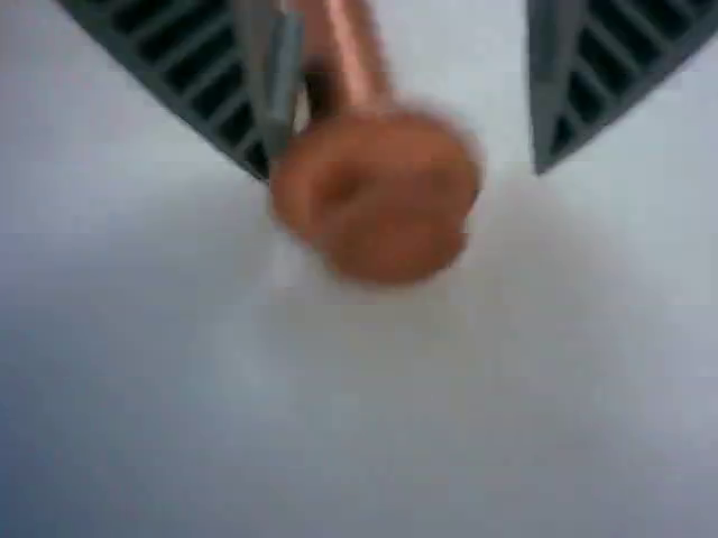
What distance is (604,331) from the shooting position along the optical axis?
11.9 centimetres

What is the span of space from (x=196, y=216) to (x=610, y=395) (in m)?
0.119

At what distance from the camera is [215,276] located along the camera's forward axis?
0.151 metres

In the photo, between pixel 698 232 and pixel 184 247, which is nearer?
pixel 698 232

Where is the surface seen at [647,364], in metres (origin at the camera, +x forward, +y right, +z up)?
(0.119, 0.068, -0.022)

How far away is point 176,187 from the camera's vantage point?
140mm

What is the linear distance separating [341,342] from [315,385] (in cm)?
2.1

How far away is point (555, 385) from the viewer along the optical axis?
13.1cm

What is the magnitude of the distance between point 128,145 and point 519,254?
106 mm

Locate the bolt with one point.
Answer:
(377,214)

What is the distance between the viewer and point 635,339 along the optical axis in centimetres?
11.7

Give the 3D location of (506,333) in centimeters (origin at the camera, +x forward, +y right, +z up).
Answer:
(12.8, 3.7, -1.6)

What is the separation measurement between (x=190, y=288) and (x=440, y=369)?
0.080 metres

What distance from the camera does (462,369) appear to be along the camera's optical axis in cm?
13.8

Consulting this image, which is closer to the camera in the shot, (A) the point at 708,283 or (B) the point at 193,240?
(A) the point at 708,283

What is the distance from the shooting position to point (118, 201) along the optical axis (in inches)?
5.85

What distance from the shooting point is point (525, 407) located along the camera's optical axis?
13.7 cm
